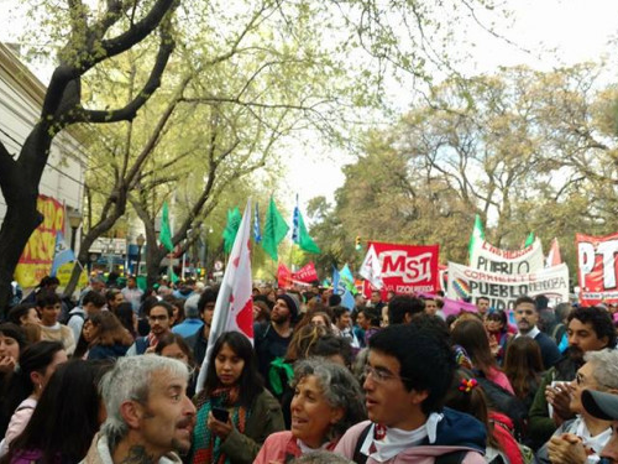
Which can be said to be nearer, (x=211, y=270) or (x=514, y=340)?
(x=514, y=340)

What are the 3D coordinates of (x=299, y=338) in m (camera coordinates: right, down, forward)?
(-0.08, 0.85, 6.51)

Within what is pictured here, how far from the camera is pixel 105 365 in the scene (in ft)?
11.7

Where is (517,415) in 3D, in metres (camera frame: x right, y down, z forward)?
(1.37, 1.21, 5.43)

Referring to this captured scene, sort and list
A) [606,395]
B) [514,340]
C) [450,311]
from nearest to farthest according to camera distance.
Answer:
[606,395] < [514,340] < [450,311]

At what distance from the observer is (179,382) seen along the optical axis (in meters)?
3.06

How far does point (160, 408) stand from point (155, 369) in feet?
0.51

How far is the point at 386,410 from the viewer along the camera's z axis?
10.2 feet

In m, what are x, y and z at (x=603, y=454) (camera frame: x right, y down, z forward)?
(0.97, 0.73, 2.72)

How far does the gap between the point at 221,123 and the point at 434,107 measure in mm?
12799

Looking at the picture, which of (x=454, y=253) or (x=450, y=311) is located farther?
(x=454, y=253)

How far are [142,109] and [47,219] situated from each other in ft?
30.3

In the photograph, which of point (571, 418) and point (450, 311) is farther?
point (450, 311)

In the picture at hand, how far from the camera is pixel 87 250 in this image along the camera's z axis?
19.5 meters

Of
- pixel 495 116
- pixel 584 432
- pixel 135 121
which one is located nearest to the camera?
pixel 584 432

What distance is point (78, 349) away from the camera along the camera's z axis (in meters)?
7.41

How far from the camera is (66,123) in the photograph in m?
10.1

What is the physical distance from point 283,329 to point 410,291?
1129 centimetres

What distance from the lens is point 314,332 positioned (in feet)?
21.3

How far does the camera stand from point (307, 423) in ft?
12.6

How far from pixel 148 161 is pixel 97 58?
49.5 ft

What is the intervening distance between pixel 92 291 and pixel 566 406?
6.52 m

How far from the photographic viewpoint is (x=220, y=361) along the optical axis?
4.98m
